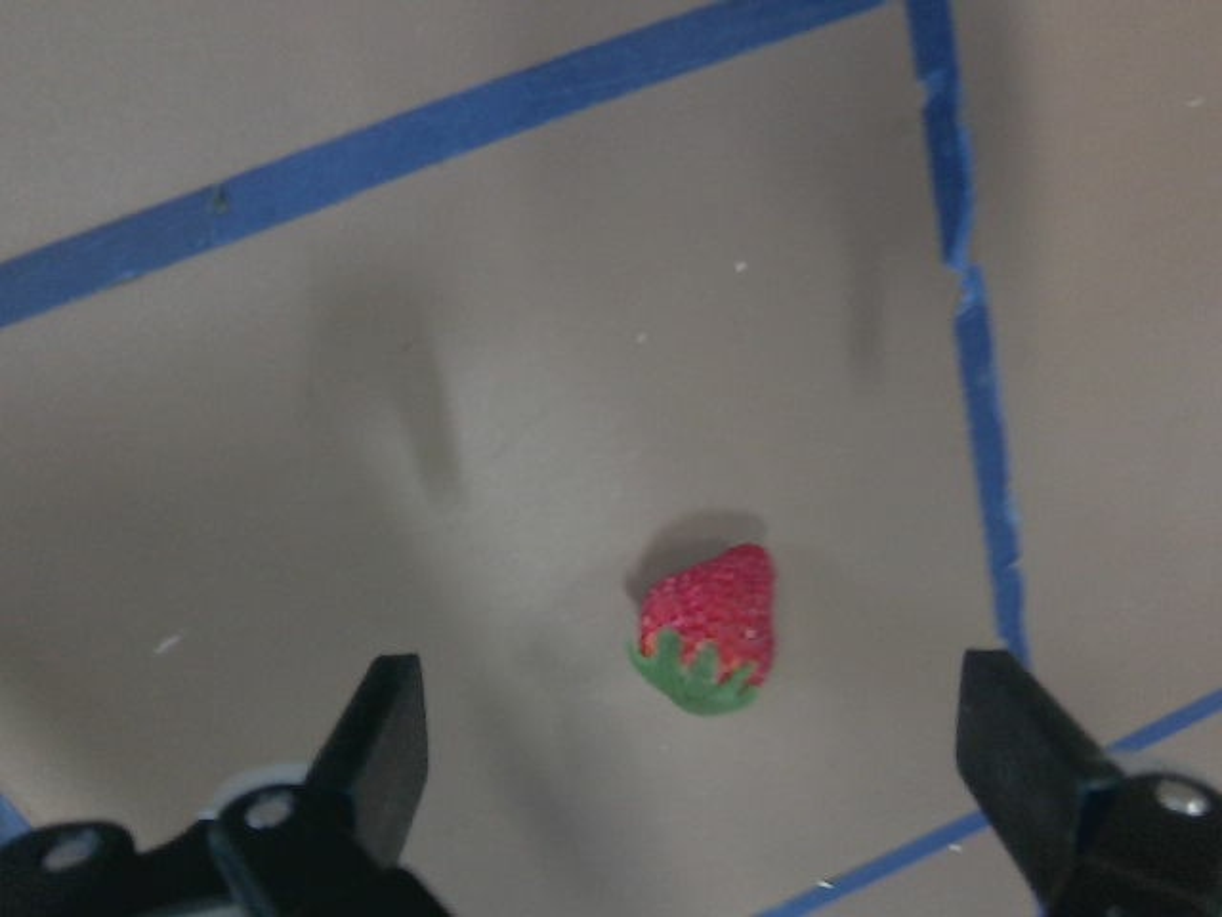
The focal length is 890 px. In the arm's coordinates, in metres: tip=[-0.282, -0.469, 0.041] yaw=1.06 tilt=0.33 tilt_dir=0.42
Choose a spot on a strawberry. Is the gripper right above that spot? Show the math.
Strawberry: at (701, 650)
Where the gripper would land: (622, 543)
Gap right in the picture ≈ 0.015 m
Gap up in the picture ≈ -0.023 m
Picture right, in the arm's axes = (cos(yaw), sin(yaw)) = (cos(1.06), sin(1.06)) = (0.489, 0.872)
Picture up, in the arm's axes = (-sin(yaw), cos(yaw)) = (-0.872, 0.489)
Move = gap right × picture right + gap up × picture up = 0.015 × (0.489, 0.872) + (-0.023) × (-0.872, 0.489) = (0.027, 0.002) m
Target = tip + move = (-0.282, -0.469) + (0.027, 0.002) = (-0.255, -0.467) m
Length of the move = √(0.027² + 0.002²) = 0.027 m
Lined up (within 0.02 m)? 0.027 ≥ 0.02, so no
